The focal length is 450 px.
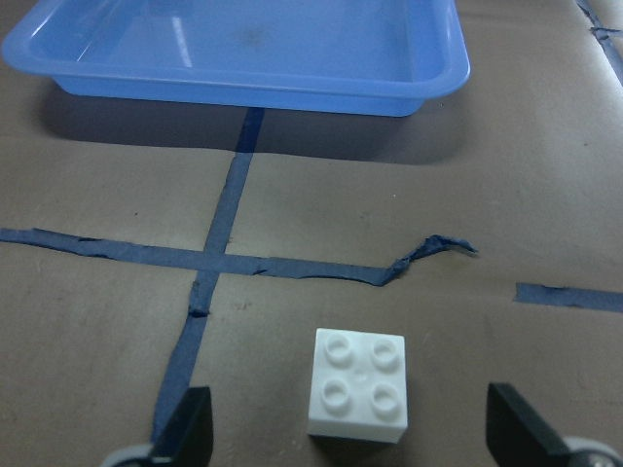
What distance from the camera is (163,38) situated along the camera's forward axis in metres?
0.317

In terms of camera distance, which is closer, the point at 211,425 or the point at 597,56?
the point at 211,425

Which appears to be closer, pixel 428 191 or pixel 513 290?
pixel 513 290

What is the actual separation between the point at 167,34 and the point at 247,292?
223 mm

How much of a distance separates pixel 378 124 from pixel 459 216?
0.078 meters

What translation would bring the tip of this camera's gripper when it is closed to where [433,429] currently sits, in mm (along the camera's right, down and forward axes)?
(31, 11, 1)

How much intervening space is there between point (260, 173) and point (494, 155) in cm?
13.1

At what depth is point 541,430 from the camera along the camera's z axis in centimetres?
11.6

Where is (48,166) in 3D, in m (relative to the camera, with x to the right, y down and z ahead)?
(-0.142, -0.034, 0.237)

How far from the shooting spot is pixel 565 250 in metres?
0.212

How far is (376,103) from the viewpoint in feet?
0.826

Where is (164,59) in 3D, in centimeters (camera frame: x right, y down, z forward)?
(-10.2, -11.4, 30.0)

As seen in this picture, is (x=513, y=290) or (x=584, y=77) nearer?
(x=513, y=290)

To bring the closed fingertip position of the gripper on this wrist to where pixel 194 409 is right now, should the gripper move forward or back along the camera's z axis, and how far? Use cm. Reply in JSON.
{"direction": "back", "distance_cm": 3.0}

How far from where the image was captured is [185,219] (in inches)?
8.55

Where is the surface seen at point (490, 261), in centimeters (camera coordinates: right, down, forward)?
(7.9, 1.4, 20.7)

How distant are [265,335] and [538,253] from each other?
0.132 metres

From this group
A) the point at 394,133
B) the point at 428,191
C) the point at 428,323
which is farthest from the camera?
the point at 394,133

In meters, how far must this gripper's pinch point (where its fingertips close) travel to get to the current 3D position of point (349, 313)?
0.038

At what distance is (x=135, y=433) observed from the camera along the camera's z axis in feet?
0.514

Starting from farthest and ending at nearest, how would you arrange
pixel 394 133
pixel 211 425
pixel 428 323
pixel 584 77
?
1. pixel 584 77
2. pixel 394 133
3. pixel 428 323
4. pixel 211 425

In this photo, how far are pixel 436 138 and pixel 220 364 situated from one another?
0.172 m

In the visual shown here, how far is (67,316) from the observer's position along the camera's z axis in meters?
0.184

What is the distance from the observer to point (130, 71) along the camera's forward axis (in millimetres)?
237

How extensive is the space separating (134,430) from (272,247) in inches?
3.59

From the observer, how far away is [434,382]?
6.72 inches

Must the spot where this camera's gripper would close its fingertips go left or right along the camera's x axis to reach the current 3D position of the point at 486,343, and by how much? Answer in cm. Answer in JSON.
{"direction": "right", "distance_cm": 5.7}
